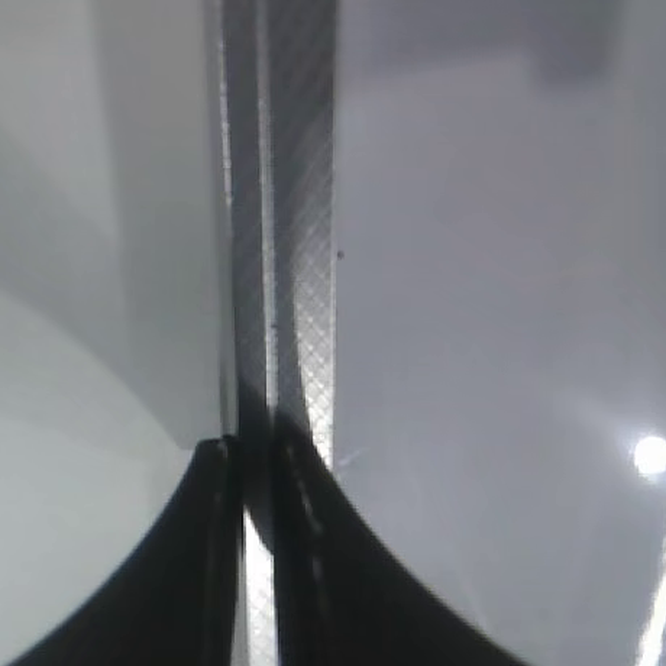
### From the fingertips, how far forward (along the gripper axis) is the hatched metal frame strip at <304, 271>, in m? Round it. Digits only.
0.02

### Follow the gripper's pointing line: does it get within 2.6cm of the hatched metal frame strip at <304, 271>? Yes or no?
No.

